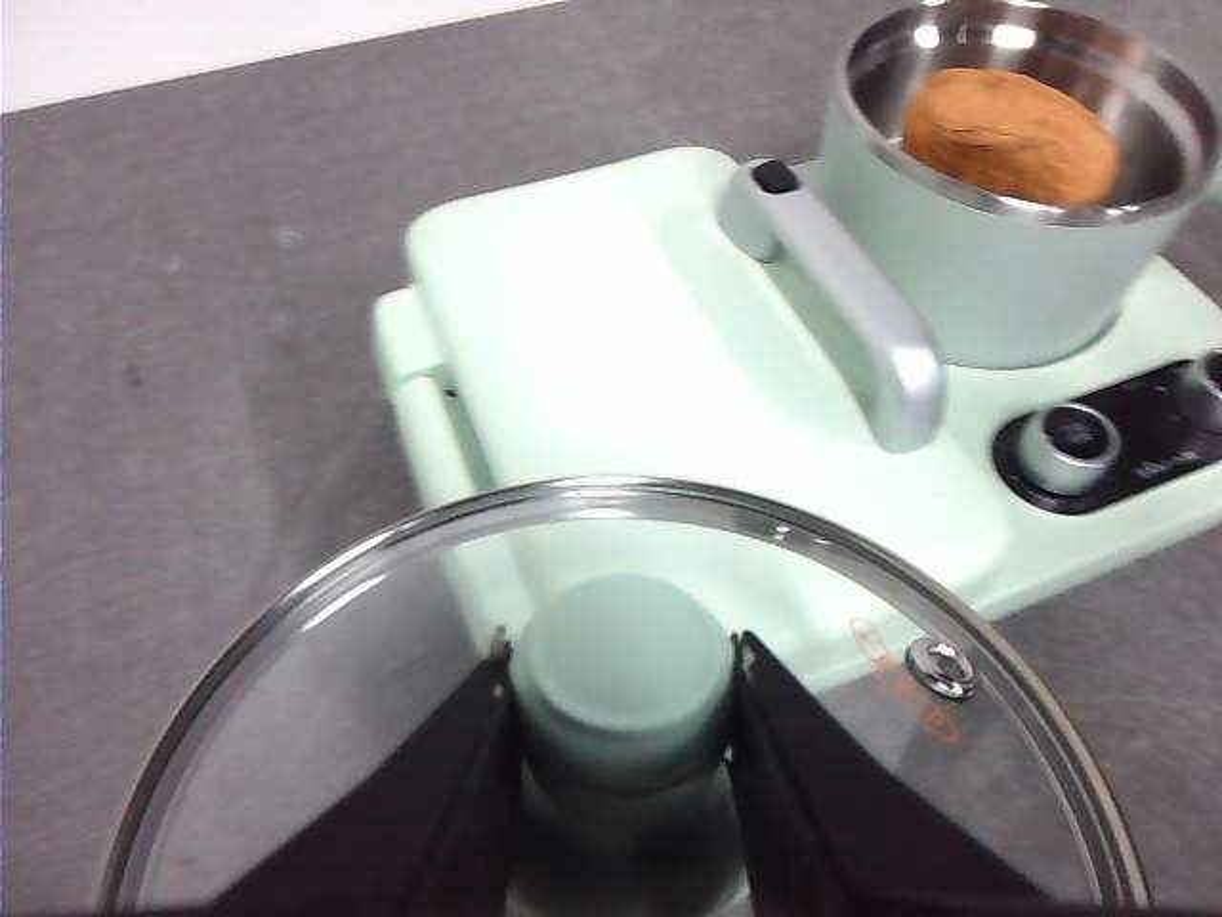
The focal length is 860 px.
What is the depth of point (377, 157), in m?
0.562
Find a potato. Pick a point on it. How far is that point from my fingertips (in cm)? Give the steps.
Where the fingertips would meet: at (632, 668), depth ≈ 12.3 cm
Potato: at (1011, 136), depth ≈ 35.6 cm
Forward = object depth - fingertip depth = 35.6 - 12.3 = 23.3 cm
Right of the fingertips ≈ 15.6 cm
Down from the fingertips ≈ -16.2 cm
Distance = √(forward² + right² + down²) = √(23.3² + 15.6² + (-16.2)²) = 32.4 cm
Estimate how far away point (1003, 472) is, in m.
0.354
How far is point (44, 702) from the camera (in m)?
0.347
